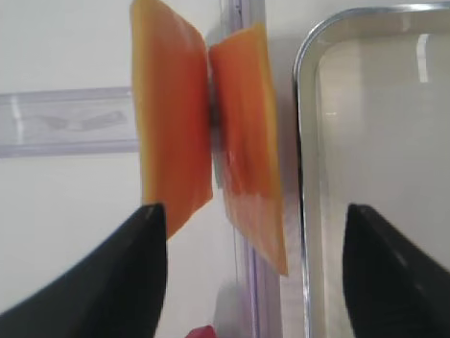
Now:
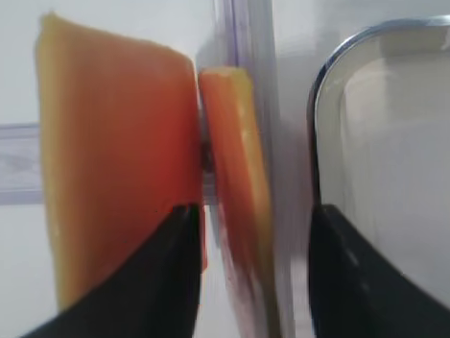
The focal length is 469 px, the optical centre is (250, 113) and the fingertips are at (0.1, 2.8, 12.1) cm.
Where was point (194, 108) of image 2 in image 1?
[205, 76]
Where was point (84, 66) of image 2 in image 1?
[157, 28]
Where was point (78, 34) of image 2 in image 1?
[154, 3]
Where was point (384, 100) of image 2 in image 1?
[353, 71]
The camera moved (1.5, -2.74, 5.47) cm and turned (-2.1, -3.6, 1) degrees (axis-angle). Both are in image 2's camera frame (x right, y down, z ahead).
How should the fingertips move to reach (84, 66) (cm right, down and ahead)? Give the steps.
Match in image 1: (157, 28)
Lens distortion: small
Without the rotation = (157, 28) rotated by (2.1, 3.6, -1) degrees = (185, 12)
Disparity in x = 185 - 84 = 101 px
Pixels from centre = 185 - 250 = -65 px
Depth = (focal length * move right - pixels from centre * move ahead) / disparity = (469 * 1.5 - (-65) * 5.47) / 101 = (703.5 - (-355.55)) / 101 = 1059.05 / 101 = 10.5 cm
Right of the camera = (x - centre x) * depth / focal length = (84 - 250) * 10.5 / 469 = -3.7 cm
Down from the camera = (y - centre y) * depth / focal length = (66 - 113) * 10.5 / 469 = -1.1 cm
Offset = (right, down, depth) - fingertips = (-3.7, -1.1, 10.5) - (0.1, 2.8, 12.1) = (-3.8, -3.9, -1.6) cm
Between the fingers? no
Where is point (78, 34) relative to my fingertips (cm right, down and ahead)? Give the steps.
Match in image 1: (154, 3)
Lens distortion: small
Without the rotation = (154, 3) rotated by (2.1, 3.6, -1) degrees = (182, -13)
Disparity in x = 182 - 78 = 104 px
Pixels from centre = 182 - 250 = -68 px
Depth = (focal length * move right - pixels from centre * move ahead) / disparity = (469 * 1.5 - (-68) * 5.47) / 104 = (703.5 - (-371.96)) / 104 = 1075.46 / 104 = 10.3 cm
Right of the camera = (x - centre x) * depth / focal length = (78 - 250) * 10.3 / 469 = -3.8 cm
Down from the camera = (y - centre y) * depth / focal length = (34 - 113) * 10.3 / 469 = -1.7 cm
Offset = (right, down, depth) - fingertips = (-3.8, -1.7, 10.3) - (0.1, 2.8, 12.1) = (-3.9, -4.5, -1.8) cm
Between the fingers? no
